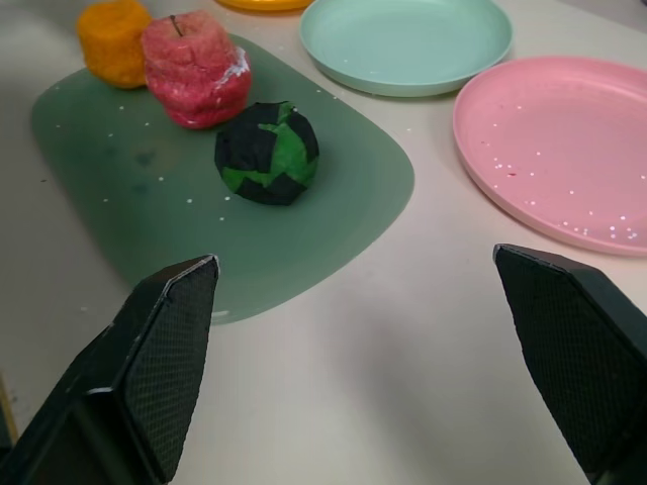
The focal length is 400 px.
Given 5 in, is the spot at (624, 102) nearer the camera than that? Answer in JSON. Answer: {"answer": false}
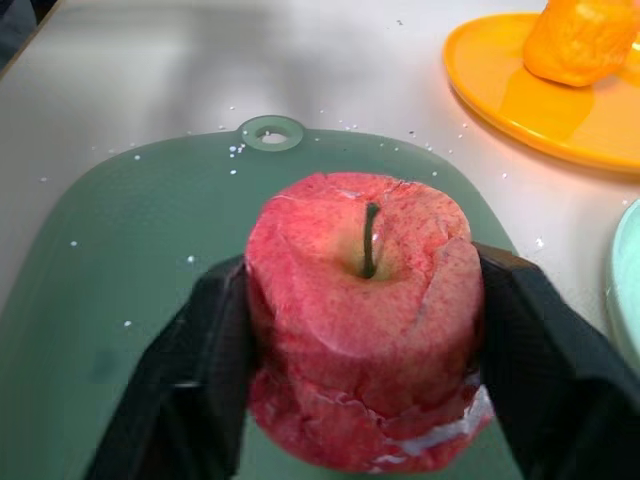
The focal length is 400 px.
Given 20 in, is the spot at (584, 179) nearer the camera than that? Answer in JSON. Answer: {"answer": true}
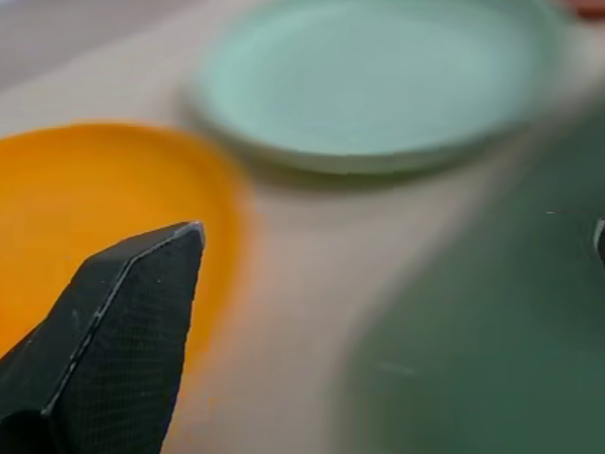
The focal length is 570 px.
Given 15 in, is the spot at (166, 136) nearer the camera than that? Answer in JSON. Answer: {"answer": true}
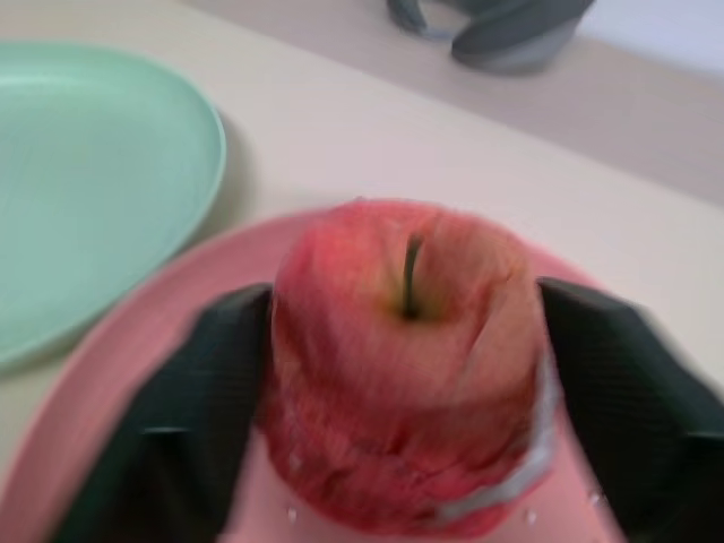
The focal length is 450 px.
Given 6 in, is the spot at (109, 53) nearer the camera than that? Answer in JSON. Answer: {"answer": false}
